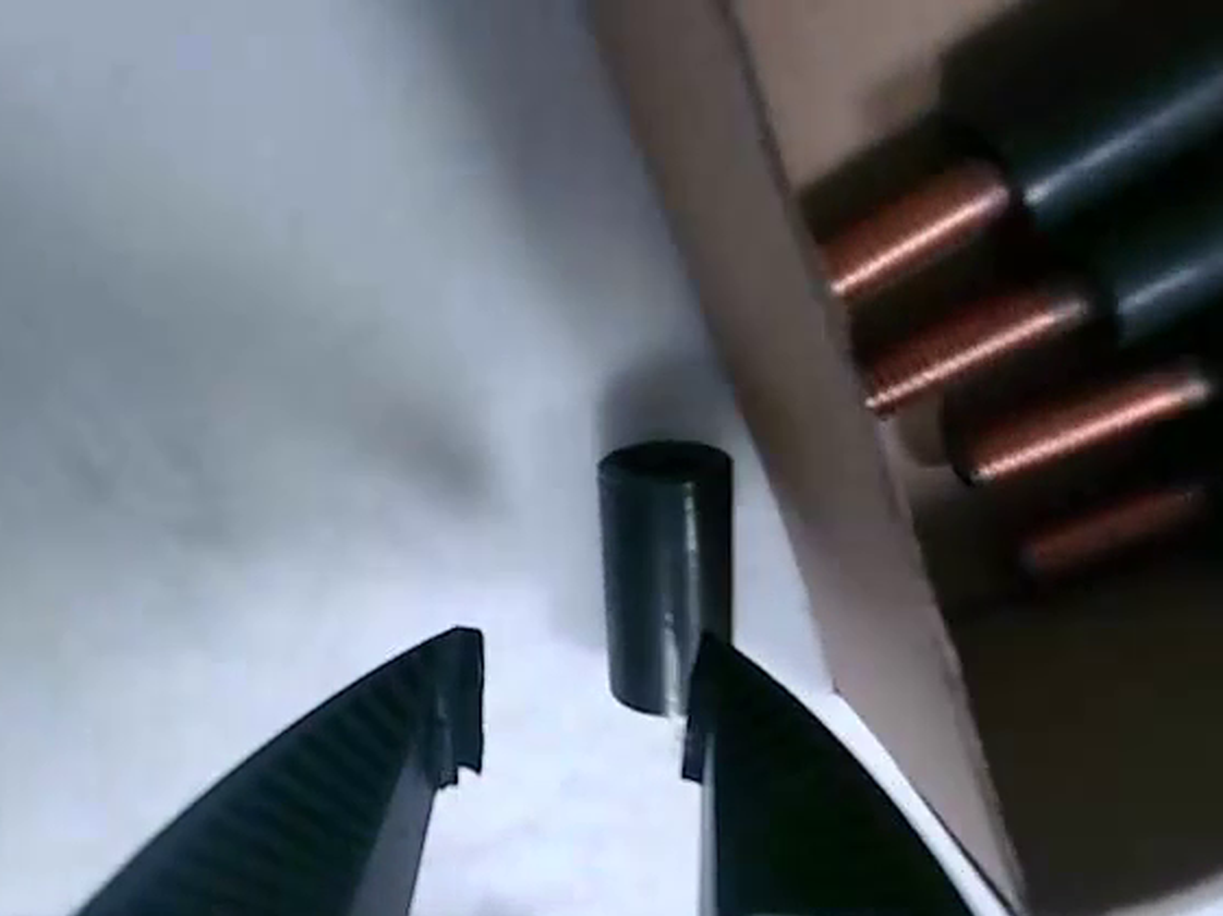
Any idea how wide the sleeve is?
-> 0.018 meters.
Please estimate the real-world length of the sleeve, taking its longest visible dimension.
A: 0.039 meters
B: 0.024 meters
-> A
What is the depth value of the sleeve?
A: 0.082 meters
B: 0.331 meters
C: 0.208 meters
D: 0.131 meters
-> D
